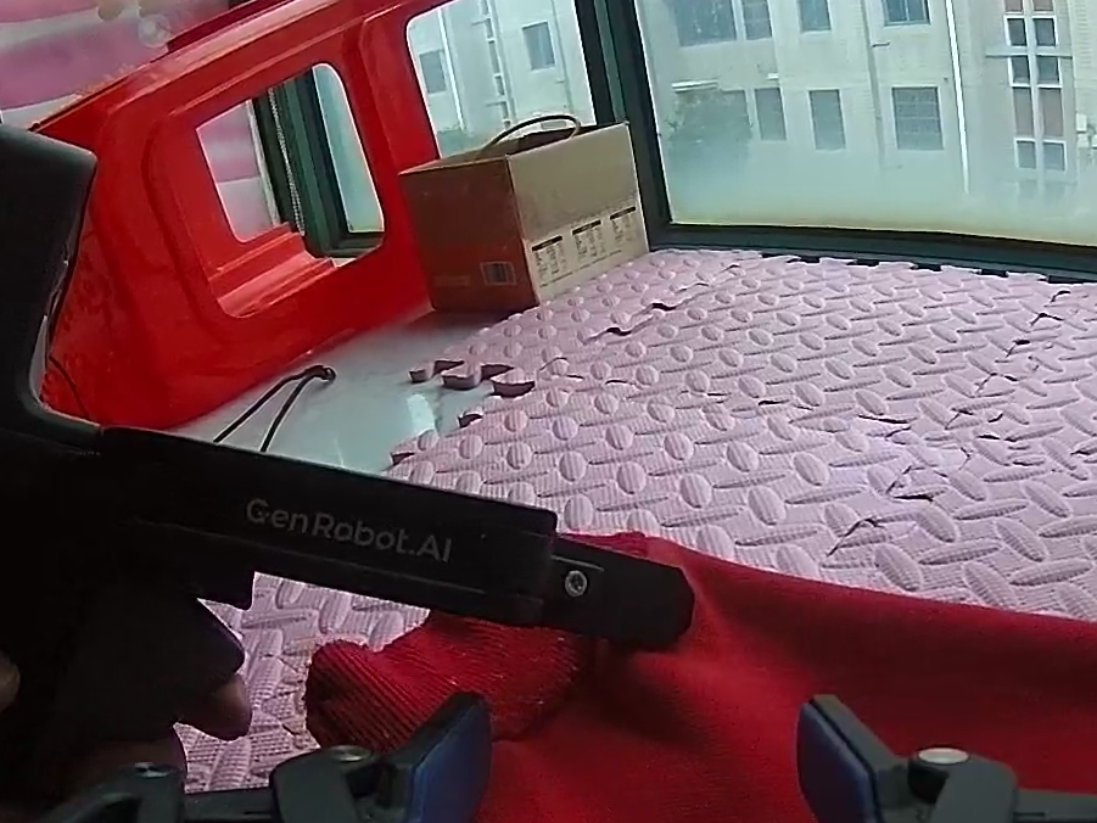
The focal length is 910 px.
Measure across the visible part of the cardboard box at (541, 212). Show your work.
True span ≈ 21.7 cm
Edge pixels: (417, 243), (637, 189)
Span in the image = sqrt((637 - 417)^2 + (243 - 189)^2) = 227 px
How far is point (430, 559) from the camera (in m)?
0.142
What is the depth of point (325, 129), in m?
1.210
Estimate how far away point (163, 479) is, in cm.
13.6
